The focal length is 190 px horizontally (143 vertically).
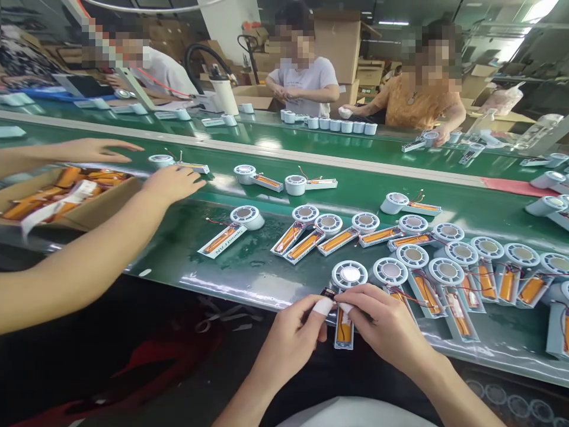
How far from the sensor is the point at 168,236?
0.51 m

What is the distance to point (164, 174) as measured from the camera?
1.773 ft

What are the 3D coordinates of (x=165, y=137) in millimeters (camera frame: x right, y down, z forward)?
(-519, -458, 1015)

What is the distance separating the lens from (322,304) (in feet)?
0.81

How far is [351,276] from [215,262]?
0.27 metres

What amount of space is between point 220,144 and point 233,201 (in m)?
0.48

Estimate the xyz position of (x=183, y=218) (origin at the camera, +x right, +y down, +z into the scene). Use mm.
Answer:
(-243, 16, 550)

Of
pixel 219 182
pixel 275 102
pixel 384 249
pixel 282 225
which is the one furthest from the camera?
pixel 219 182

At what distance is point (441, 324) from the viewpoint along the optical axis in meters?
0.26

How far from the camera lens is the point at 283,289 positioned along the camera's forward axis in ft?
1.15

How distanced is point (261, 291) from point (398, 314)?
0.773 ft

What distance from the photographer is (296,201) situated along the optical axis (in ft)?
1.91

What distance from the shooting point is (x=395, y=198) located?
423 mm

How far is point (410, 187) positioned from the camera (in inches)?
20.96

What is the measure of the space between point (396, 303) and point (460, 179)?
65.0 centimetres

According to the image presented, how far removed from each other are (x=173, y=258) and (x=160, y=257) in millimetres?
29

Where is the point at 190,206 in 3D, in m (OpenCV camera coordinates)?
(-0.242, -0.024, 0.585)

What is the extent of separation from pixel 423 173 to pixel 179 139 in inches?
41.65

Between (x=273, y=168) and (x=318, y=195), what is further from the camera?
(x=273, y=168)

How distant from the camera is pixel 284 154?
737mm

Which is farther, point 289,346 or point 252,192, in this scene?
point 252,192

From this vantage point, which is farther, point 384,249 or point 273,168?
point 273,168

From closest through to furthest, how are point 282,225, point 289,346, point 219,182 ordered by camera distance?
point 289,346 → point 282,225 → point 219,182
